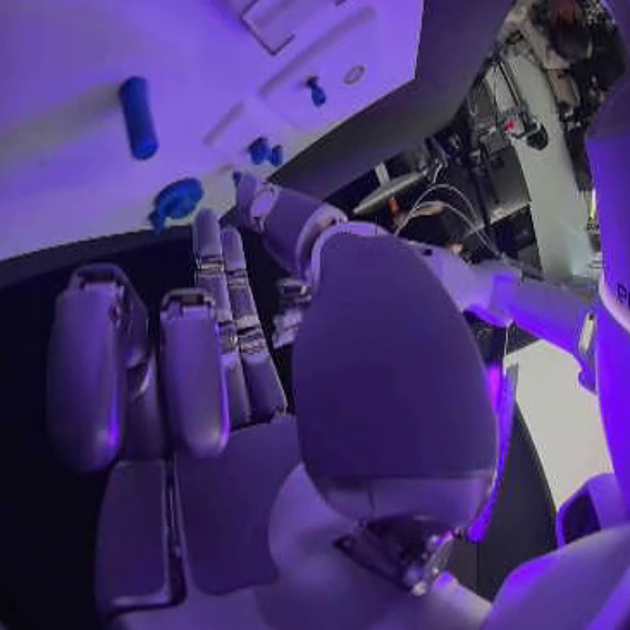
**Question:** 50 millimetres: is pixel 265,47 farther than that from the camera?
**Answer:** yep

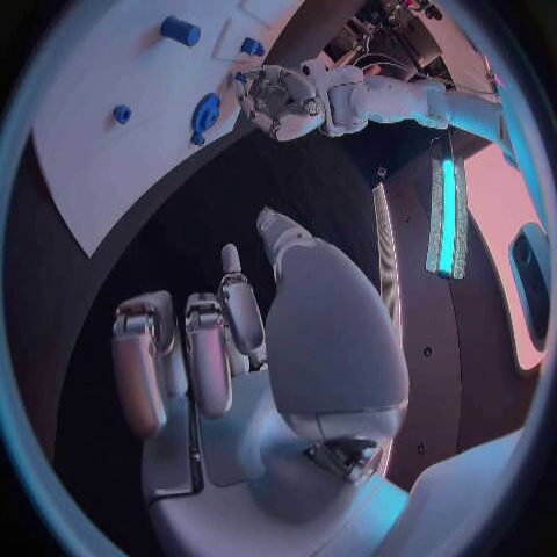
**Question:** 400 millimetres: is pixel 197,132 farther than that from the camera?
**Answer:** nope

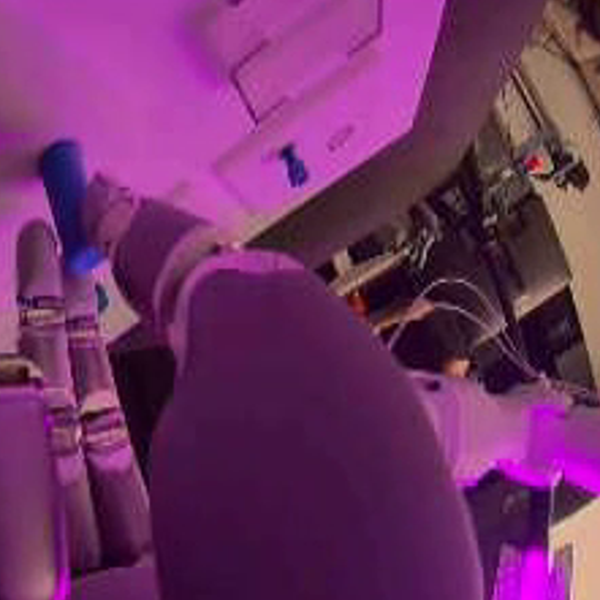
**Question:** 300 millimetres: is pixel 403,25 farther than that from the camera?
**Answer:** nope

